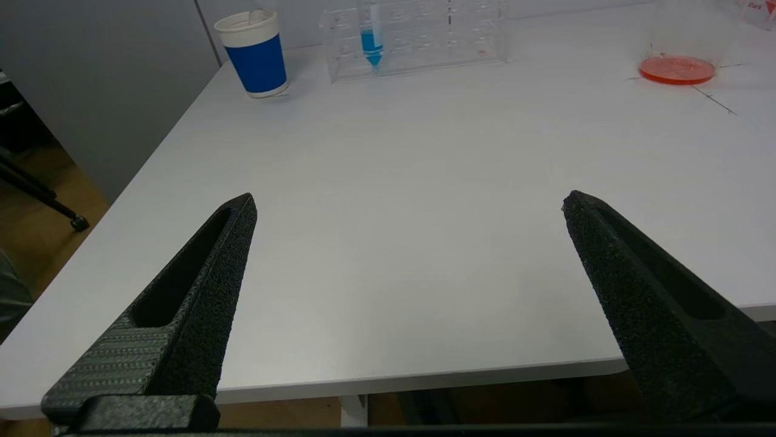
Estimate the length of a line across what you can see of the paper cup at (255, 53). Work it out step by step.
True span ≈ 6.6 cm
Endpoints: (229, 58), (282, 50)
Apparent span = √((282 - 229)² + (58 - 50)²) = 54 px
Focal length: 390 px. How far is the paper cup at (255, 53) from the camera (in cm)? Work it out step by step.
Depth = focal length · true span / apparent span = 390 · 6.6 / 54 = 47.7 cm
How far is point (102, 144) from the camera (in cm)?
88.5
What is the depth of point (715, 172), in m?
0.30
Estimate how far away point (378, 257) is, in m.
0.29
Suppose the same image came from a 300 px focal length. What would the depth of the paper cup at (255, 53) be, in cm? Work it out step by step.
Depth = focal length · true span / apparent span = 300 · 6.6 / 54 = 36.7 cm
